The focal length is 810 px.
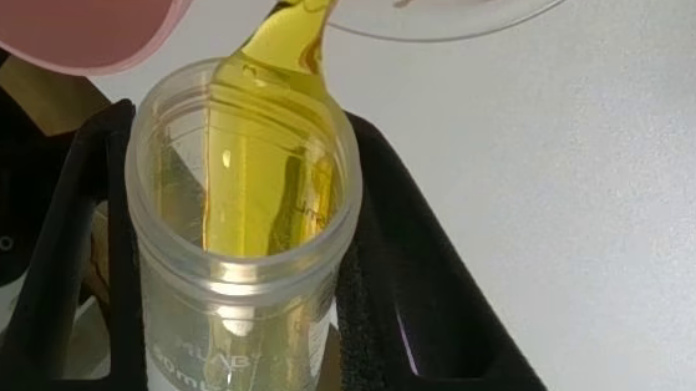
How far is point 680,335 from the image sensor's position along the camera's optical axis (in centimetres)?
30.0

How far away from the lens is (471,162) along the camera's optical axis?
294 millimetres

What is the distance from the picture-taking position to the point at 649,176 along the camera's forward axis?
262 mm

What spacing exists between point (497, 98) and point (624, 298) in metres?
0.09

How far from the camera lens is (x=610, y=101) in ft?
0.82

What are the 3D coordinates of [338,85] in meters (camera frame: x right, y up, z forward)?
(-0.005, 0.041, 0.301)

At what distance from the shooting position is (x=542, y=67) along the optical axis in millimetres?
254

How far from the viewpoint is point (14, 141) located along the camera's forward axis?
114.6 centimetres

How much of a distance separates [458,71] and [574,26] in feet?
0.14

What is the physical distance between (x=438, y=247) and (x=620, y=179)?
183 millimetres

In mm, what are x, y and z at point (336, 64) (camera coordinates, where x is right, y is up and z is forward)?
(-5, 48, 295)

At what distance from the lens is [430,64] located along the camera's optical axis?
0.897ft

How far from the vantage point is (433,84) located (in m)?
0.28

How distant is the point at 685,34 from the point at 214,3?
0.524ft

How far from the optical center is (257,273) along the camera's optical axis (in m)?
0.10

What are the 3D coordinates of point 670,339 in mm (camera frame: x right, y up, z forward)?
(105, -48, 304)
